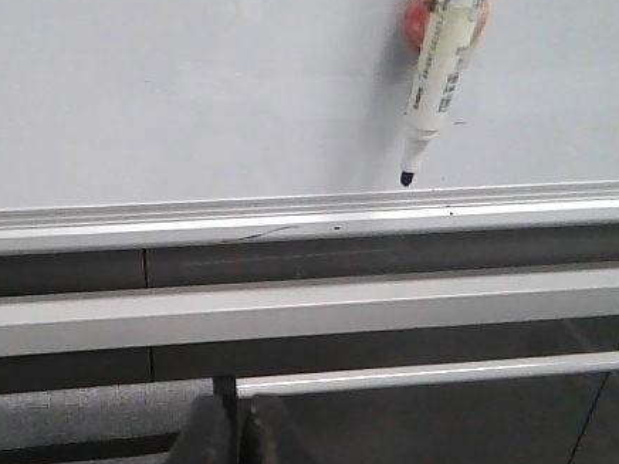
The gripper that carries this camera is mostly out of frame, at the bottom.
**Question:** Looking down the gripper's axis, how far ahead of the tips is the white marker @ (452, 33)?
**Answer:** 5.6 in

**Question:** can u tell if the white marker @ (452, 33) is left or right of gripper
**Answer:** right

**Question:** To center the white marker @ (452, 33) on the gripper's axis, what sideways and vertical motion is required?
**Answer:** 2.9 in to the right, 2.2 in up

